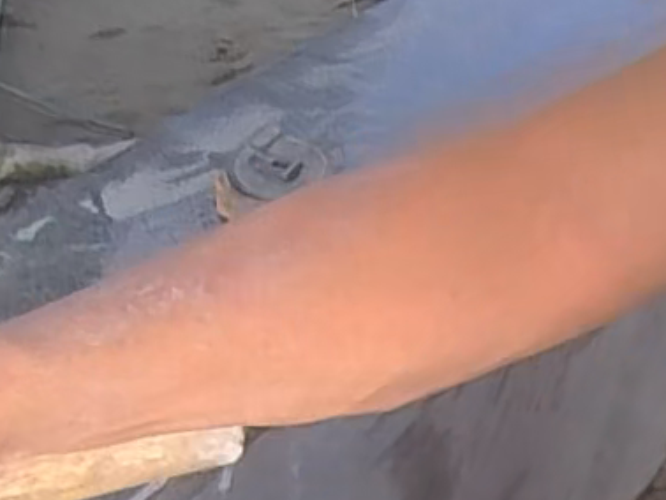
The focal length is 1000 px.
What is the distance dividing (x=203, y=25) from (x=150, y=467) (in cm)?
75.6

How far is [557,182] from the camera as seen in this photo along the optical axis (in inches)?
12.47

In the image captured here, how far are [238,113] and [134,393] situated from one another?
429mm

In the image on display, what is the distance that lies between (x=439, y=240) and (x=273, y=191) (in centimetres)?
29.4

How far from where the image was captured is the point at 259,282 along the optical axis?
330mm

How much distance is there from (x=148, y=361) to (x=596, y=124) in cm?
16.2

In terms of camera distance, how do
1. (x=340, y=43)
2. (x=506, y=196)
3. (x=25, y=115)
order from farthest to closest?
(x=25, y=115) > (x=340, y=43) > (x=506, y=196)

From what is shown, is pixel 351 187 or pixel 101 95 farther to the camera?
pixel 101 95

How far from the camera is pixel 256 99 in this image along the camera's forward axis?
0.751m

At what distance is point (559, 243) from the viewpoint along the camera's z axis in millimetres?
328

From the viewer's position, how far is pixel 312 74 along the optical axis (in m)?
0.786

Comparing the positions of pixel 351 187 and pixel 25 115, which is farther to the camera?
pixel 25 115

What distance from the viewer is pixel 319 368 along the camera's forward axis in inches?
13.35

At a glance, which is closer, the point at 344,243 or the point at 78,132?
the point at 344,243

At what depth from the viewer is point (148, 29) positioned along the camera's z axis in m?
1.056

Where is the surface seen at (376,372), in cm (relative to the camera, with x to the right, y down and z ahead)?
(1.5, 4.1, 34.3)

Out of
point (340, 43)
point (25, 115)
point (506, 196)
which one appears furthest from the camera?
point (25, 115)

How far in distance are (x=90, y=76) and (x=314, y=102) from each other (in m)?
0.341

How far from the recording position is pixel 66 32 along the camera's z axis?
1.039 metres

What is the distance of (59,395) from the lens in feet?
1.070

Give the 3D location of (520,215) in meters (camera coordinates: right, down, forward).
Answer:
(0.061, -0.011, 0.323)

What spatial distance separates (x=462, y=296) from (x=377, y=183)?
0.047m

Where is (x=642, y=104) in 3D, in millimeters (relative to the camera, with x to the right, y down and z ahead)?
(95, -45, 306)
